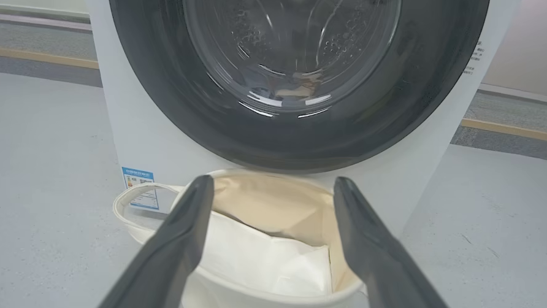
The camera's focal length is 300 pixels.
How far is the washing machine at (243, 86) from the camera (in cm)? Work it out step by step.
True size ≈ 59.9 cm
Edge pixels: (103, 86), (478, 86)
Size in pixels = 478 − 103 = 375 px
Depth = focal length × true size / size in pixels = 300 × 59.9 / 375 = 47.9 cm
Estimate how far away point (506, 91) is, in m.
1.403
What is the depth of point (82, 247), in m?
0.619
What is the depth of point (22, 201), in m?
0.702
